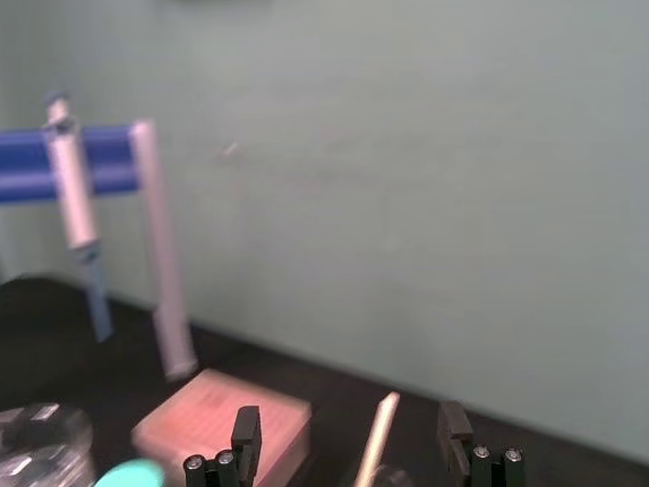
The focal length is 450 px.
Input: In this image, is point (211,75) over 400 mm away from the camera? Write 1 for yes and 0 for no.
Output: 1
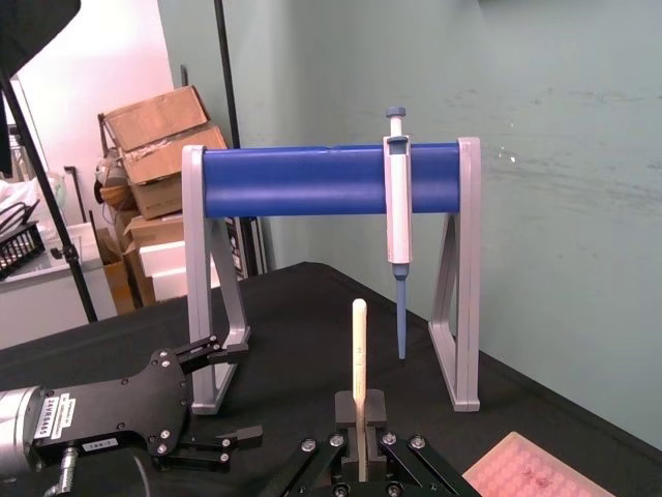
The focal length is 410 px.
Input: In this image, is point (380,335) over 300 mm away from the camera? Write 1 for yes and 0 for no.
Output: 1
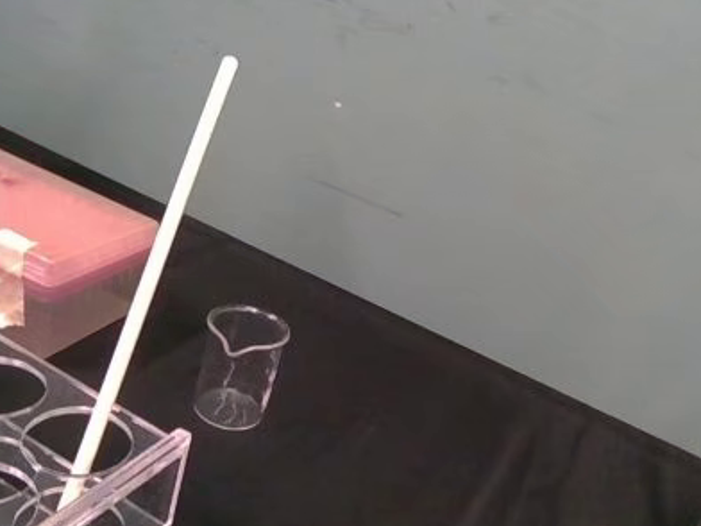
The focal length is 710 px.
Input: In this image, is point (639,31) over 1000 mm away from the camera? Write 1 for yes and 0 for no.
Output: 0
